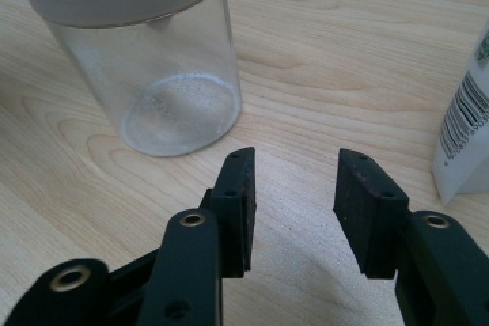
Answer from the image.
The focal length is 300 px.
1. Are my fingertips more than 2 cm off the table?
yes
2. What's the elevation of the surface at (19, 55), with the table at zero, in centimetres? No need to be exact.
0 cm
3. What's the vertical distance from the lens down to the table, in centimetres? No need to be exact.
12 cm
